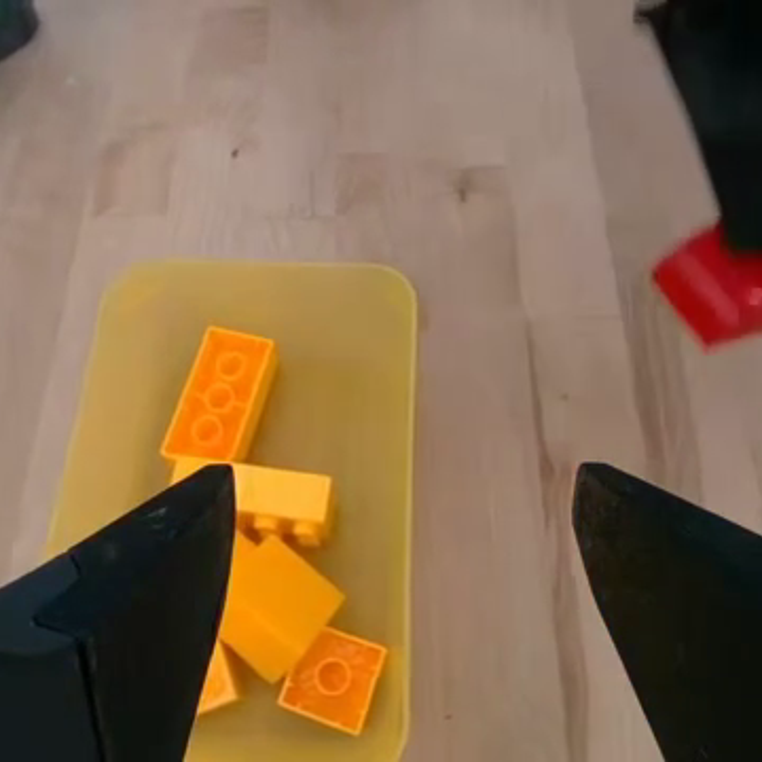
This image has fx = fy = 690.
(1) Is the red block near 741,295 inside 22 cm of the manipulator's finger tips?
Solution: Yep
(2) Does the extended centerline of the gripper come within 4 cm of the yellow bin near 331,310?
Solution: Yep
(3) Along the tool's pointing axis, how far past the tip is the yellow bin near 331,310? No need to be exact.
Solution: Around 19 cm
